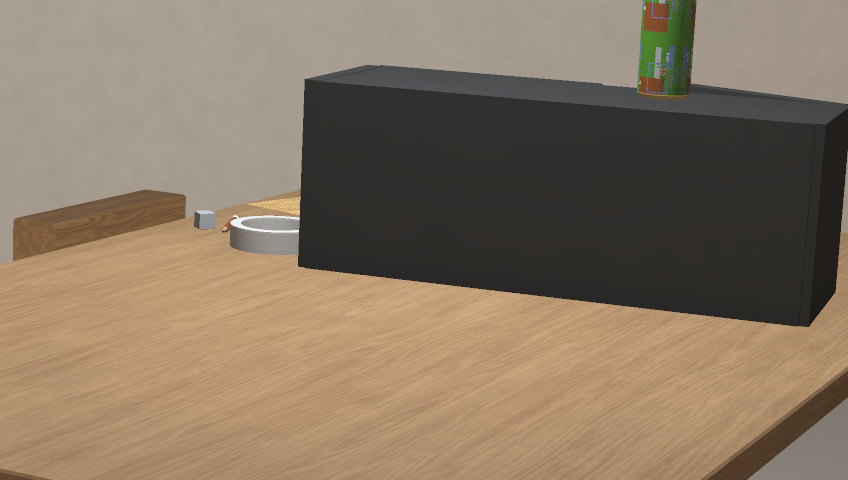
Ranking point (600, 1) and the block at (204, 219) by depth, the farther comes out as point (600, 1).
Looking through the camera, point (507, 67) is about 5.17 m away.
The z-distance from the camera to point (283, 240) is 2.14 m.
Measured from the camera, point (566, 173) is 1.98 m away.
